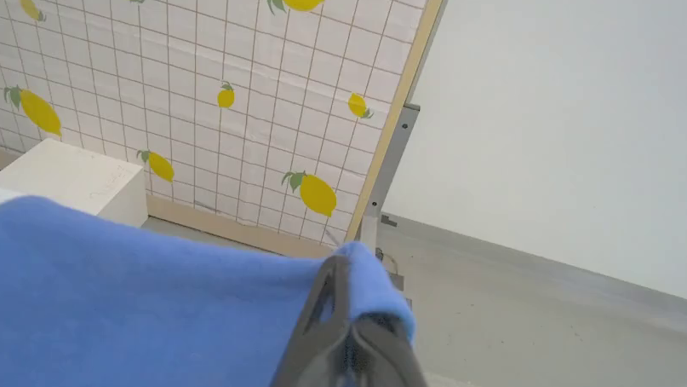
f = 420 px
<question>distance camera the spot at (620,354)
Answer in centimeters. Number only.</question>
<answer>102.1</answer>
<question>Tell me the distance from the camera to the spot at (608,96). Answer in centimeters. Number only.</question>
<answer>86.1</answer>
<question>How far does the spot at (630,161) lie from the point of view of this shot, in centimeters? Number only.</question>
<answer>93.0</answer>
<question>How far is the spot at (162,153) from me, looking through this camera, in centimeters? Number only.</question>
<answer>87.2</answer>
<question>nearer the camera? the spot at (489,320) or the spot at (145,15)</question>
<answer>spot at (145,15)</answer>
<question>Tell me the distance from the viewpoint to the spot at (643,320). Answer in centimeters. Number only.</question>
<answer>113.0</answer>
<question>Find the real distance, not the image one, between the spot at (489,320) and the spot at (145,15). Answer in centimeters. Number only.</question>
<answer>96.8</answer>
